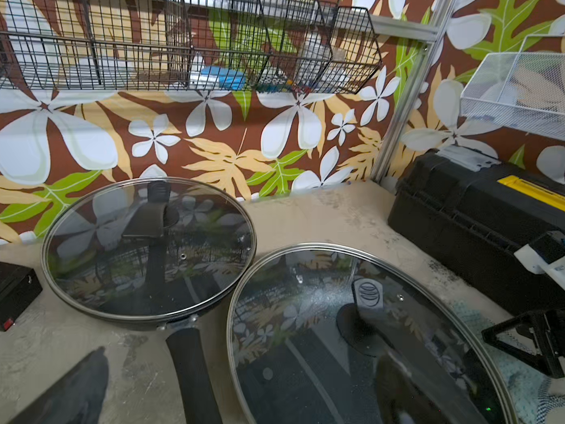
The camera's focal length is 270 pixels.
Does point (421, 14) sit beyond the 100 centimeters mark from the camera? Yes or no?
no
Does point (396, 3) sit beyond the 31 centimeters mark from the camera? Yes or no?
yes
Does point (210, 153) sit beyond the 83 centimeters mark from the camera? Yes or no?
no
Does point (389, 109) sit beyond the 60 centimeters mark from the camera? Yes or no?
yes
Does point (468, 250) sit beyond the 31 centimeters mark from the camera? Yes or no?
yes
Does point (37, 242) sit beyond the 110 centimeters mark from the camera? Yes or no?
no
